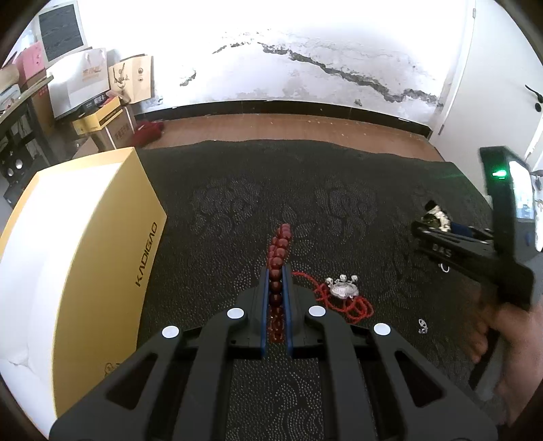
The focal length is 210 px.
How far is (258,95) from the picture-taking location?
50.07 inches

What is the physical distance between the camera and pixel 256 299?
87 millimetres

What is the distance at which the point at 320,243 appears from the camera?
0.758 ft

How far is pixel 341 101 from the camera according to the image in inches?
50.72

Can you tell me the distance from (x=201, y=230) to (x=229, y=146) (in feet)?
0.570

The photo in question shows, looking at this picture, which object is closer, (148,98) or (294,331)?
(294,331)

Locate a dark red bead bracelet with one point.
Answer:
[278,251]

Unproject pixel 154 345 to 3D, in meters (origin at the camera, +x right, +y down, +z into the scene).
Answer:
(-0.041, 0.044, 0.054)

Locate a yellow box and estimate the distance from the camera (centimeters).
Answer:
[102,237], 11.9 centimeters

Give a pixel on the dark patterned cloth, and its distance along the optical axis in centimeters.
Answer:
(238, 204), 26.1 centimeters

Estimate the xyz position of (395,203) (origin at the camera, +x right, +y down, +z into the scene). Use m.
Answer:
(0.184, -0.025, 0.274)

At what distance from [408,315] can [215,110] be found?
157.4 cm

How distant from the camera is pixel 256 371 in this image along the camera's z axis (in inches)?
5.82

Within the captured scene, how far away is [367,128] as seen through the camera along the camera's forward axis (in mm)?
1342

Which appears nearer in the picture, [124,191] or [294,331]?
[294,331]

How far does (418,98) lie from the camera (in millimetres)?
1162

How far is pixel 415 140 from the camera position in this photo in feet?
4.384

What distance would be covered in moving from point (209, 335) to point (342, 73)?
1568 mm

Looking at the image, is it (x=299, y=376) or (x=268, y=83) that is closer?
(x=299, y=376)

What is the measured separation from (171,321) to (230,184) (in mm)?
191
